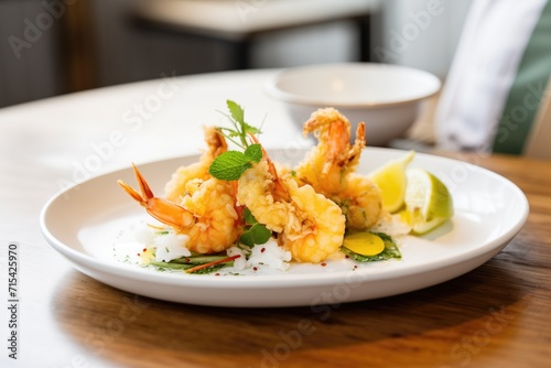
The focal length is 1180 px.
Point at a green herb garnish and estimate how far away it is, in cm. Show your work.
Location: (240, 139)
Edge pixels: (230, 180), (241, 108)
Size in the image = sqrt((241 - 230)^2 + (180 - 108)^2) = 73 px
True size: about 3.9 cm
Depth = focal length * true size / size in the image = 1180 * 3.9 / 73 = 63.0 cm
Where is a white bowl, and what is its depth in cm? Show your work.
Location: (358, 94)
Edge pixels: (266, 87), (433, 94)
Size in the image = sqrt((433 - 266)^2 + (94 - 87)^2) = 167 px
True size: about 13.9 cm
Depth = focal length * true size / size in the image = 1180 * 13.9 / 167 = 98.2 cm
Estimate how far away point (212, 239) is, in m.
0.631
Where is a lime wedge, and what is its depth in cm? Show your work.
Location: (425, 202)
Edge pixels: (421, 169), (429, 230)
Size in the image = sqrt((429 - 421)^2 + (230 - 169)^2) = 62 px
True size: about 3.7 cm
Depth = focal length * true size / size in the image = 1180 * 3.7 / 62 = 70.4 cm
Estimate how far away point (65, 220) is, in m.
0.693
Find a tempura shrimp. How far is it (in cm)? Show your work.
Location: (339, 169)
Edge pixels: (315, 111), (365, 228)
Size in the image = sqrt((365 - 315)^2 + (228 - 111)^2) = 127 px
True size: about 7.3 cm
Depth = focal length * true size / size in the image = 1180 * 7.3 / 127 = 67.8 cm
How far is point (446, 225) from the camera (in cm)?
70.1
